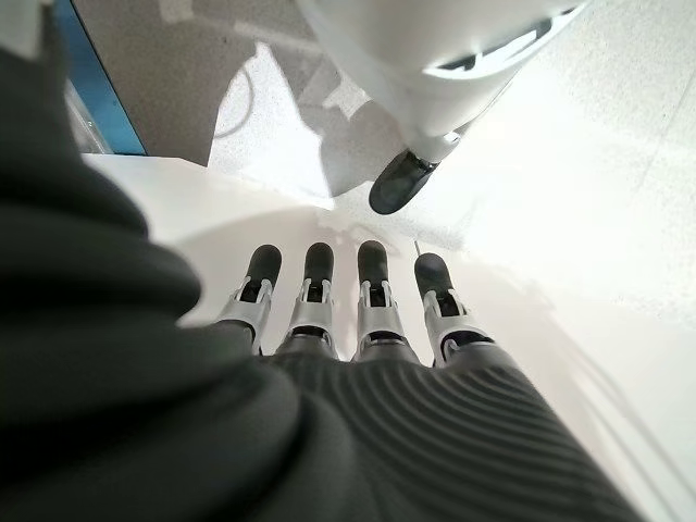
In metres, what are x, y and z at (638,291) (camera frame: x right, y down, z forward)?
(0.513, 0.047, 0.519)

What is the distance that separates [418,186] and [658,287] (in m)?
0.415

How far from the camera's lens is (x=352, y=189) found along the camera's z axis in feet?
1.843

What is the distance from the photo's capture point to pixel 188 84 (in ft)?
1.914

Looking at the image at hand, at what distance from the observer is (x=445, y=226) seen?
56.7 cm

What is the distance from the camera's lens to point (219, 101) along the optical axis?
0.578 m

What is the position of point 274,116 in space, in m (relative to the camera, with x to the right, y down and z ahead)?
(-0.078, -0.252, 0.563)

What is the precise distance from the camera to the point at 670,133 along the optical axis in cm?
46.7

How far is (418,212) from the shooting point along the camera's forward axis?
57.1 centimetres

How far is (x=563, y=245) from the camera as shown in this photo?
1.753 feet

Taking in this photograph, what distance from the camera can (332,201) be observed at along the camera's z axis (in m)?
0.573

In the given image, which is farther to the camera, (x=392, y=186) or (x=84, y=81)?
(x=392, y=186)

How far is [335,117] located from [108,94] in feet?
1.051

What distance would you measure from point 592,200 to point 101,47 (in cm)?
89.6

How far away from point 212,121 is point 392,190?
0.345 metres

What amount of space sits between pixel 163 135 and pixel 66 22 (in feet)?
0.992

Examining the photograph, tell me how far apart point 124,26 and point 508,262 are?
2.629 ft

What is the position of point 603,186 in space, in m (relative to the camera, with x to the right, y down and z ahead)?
(0.441, -0.119, 0.505)

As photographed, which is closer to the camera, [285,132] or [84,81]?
[84,81]

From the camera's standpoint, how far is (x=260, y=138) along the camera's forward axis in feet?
1.891
